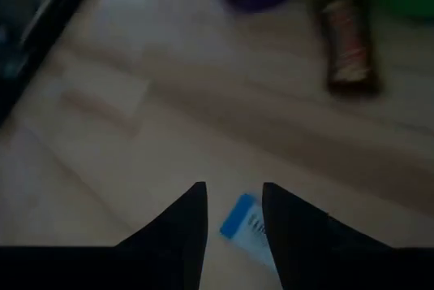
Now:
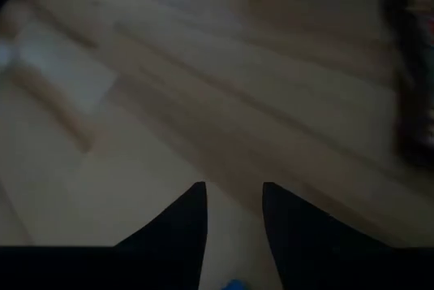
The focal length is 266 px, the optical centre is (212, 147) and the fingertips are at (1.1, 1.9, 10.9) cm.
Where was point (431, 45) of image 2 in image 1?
[335, 27]
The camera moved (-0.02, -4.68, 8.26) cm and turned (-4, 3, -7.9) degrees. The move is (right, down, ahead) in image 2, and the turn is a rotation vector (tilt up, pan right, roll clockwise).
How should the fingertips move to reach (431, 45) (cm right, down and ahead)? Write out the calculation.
Same point in image 1: (335, 27)
Lens distortion: small
With the camera's turn undone = (335, 27) rotated by (4, -3, 7.9) degrees = (339, 25)
Shift in x = 339 − 431 = -92 px
Pixels from centre = 339 − 212 = 127 px
Depth = (focal length × move right − pixels from centre × move ahead) ÷ shift = (266 × (-0.02) − 127 × 8.26) ÷ (-92) = (-5.32 − 1049.02) ÷ (-92) = -1054.34 ÷ (-92) = 11.5 cm
Right of the camera ≈ 9.6 cm
Down from the camera ≈ -4.5 cm
From the fingertips = (right, down, depth) − fingertips = (9.6, -4.5, 11.5) − (1.1, 1.9, 10.9) = (8.5, -6.4, 0.6) cm
Between the fingers? no
